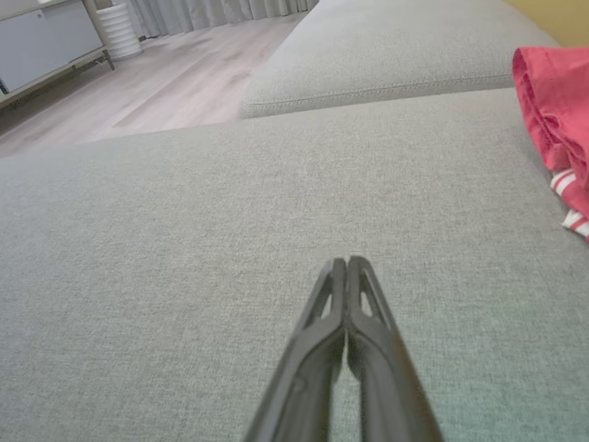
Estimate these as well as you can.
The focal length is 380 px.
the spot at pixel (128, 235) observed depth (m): 0.28
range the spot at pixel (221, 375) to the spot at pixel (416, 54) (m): 0.57
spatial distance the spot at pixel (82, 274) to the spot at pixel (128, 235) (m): 0.04
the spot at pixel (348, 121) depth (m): 0.37
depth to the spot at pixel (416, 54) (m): 0.58
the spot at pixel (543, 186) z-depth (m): 0.22
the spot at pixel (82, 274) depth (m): 0.26
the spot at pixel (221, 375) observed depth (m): 0.18
